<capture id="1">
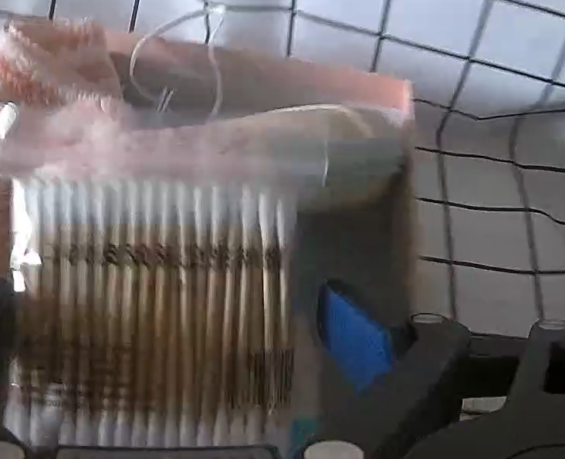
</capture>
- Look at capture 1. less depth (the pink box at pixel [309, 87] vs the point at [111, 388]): point at [111, 388]
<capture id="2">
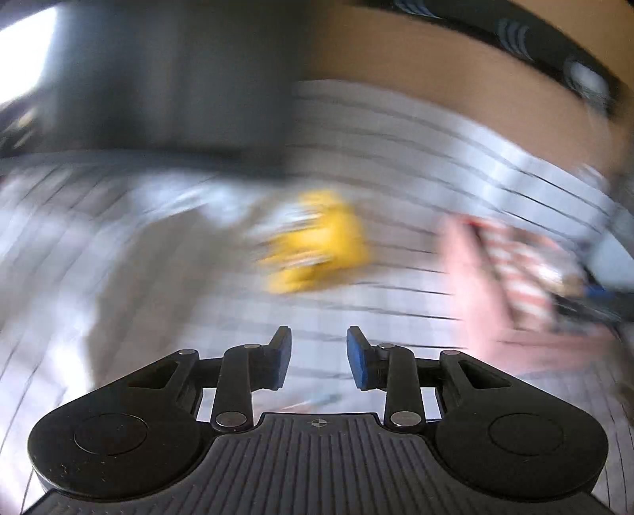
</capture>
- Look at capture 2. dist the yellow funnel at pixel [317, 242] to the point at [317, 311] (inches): 3
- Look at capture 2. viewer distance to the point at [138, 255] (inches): 11
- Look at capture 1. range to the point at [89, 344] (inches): 5
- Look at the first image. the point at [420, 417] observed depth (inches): 3
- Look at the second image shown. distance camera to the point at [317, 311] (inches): 11
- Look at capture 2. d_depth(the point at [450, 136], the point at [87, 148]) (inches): 4
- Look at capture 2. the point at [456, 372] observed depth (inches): 3
